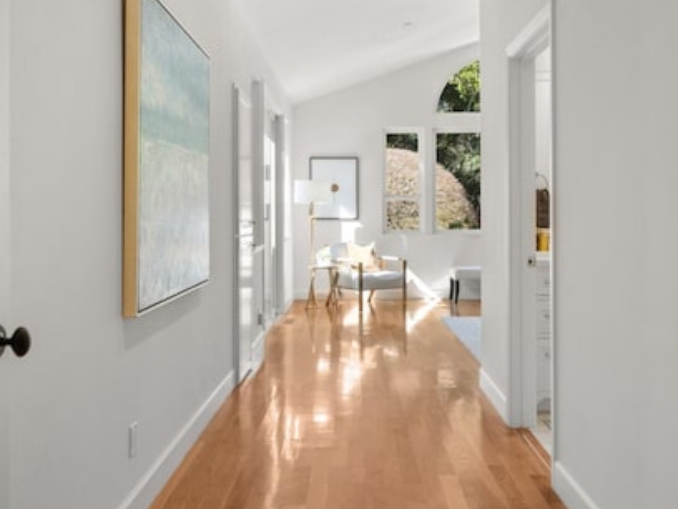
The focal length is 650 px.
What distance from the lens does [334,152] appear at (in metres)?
8.92

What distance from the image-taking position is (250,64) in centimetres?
508

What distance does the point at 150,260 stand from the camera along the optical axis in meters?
2.45

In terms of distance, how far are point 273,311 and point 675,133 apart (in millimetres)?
5719

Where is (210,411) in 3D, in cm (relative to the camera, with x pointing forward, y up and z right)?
(362, -86, -70)

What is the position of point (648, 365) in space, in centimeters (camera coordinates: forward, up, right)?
(185, -31, 88)

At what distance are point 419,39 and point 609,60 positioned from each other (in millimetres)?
5331

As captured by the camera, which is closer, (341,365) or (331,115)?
(341,365)

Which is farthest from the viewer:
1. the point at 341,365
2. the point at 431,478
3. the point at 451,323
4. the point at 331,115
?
the point at 331,115

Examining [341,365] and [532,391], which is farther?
[341,365]

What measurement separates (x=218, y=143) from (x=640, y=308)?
260 cm

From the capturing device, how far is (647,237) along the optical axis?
1835 mm

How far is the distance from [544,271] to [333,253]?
15.7 feet

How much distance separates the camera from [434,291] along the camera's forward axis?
352 inches

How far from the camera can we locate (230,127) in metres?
4.17

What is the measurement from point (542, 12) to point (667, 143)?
1.29m

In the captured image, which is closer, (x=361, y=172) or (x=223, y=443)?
(x=223, y=443)

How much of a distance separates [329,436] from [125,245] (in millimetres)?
1602

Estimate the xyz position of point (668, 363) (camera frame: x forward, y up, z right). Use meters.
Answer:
(1.72, -0.29, 0.87)

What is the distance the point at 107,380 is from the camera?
2180 mm

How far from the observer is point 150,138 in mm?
2426

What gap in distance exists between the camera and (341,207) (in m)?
8.92

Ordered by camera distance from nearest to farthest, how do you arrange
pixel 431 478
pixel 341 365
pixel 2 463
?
pixel 2 463 → pixel 431 478 → pixel 341 365
